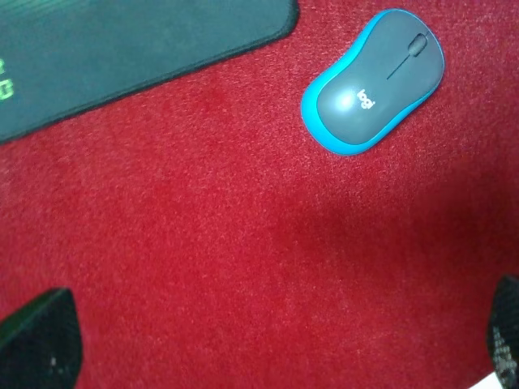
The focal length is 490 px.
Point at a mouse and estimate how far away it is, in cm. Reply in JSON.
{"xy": [392, 68], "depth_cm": 27.9}
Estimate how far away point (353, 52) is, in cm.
28.5
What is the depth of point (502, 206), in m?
0.339
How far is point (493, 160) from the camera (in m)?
0.333
